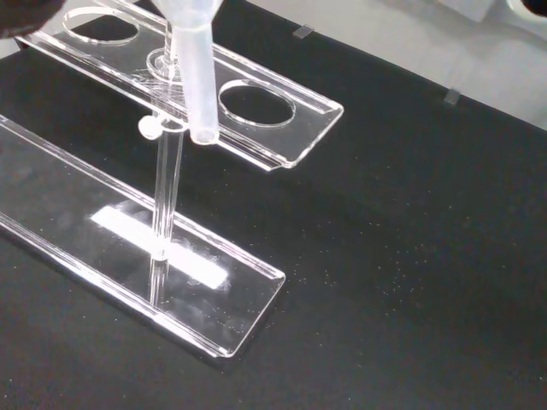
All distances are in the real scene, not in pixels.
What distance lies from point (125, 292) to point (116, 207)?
0.309ft

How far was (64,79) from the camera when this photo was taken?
1.942ft

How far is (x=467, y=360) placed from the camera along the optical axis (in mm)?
438

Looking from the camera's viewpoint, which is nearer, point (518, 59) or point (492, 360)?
point (492, 360)

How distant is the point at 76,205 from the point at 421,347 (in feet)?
1.05

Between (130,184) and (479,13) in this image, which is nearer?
(130,184)

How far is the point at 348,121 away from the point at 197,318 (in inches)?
13.83

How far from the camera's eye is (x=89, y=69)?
0.30 m

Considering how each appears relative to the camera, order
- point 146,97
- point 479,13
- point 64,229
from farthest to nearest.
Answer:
1. point 479,13
2. point 64,229
3. point 146,97

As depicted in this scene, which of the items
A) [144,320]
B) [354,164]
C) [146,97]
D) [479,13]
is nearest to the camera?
[146,97]

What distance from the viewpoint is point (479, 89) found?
42.22 inches

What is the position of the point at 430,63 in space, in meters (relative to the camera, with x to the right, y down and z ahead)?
(0.316, -0.292, 1.077)

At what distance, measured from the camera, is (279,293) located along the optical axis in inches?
17.47

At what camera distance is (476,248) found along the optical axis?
1.770ft

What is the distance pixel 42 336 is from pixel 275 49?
0.52 m

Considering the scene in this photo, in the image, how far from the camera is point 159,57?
1.040ft

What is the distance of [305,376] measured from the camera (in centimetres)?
39.5

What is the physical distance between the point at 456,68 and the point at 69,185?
0.85 m

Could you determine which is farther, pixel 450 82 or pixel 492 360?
pixel 450 82

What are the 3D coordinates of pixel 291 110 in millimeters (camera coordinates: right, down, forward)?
(9, -57, 309)

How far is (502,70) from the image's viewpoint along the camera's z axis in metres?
1.03

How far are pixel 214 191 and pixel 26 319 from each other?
205 mm

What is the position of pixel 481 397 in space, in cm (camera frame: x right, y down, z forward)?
(16.2, 15.2, 41.6)
